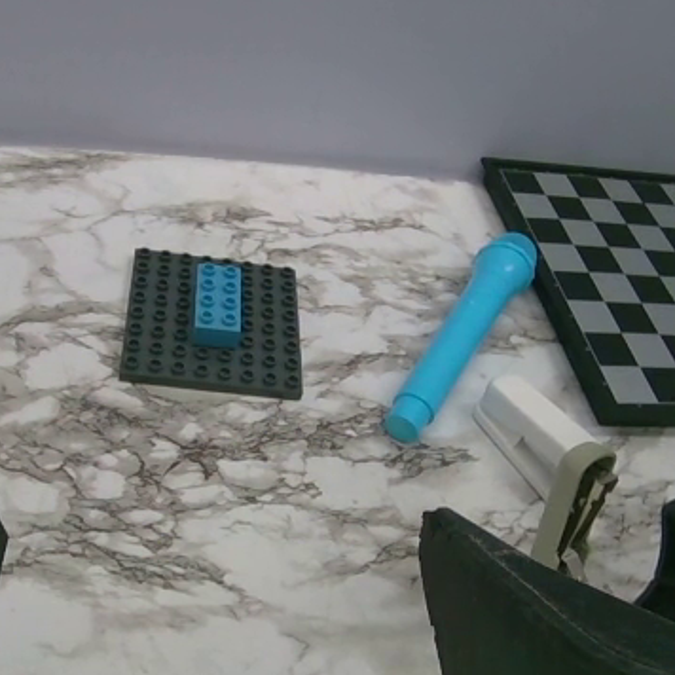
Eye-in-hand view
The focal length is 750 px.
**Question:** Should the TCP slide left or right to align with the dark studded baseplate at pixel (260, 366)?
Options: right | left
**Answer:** right

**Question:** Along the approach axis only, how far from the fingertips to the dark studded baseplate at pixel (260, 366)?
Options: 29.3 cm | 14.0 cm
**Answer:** 29.3 cm

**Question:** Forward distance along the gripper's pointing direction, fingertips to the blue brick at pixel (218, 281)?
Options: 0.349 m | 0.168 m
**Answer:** 0.349 m

